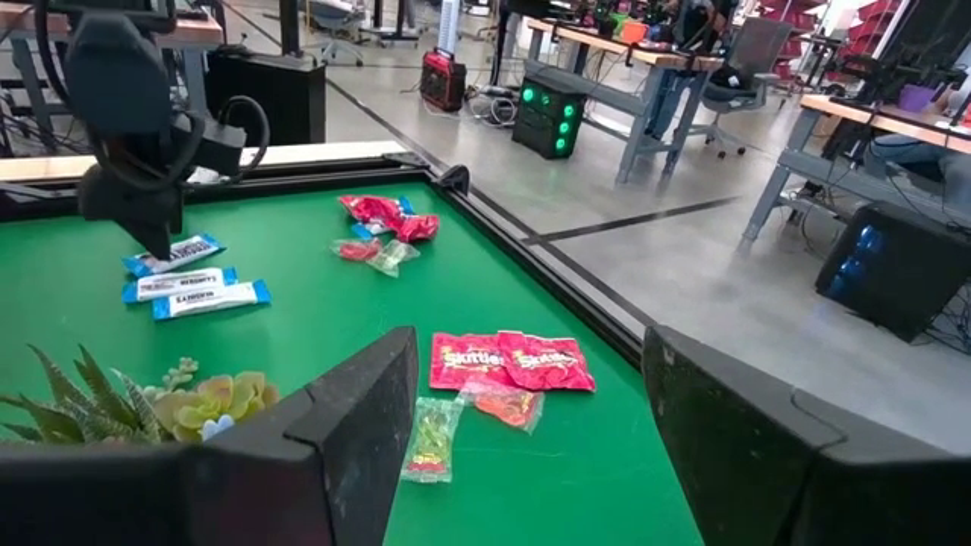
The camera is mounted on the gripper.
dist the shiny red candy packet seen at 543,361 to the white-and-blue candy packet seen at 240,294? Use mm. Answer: 298 mm
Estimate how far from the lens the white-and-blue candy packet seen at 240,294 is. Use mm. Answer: 474 mm
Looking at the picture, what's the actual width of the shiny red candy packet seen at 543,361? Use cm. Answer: 7.9 cm
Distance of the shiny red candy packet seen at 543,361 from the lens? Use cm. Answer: 45.5 cm
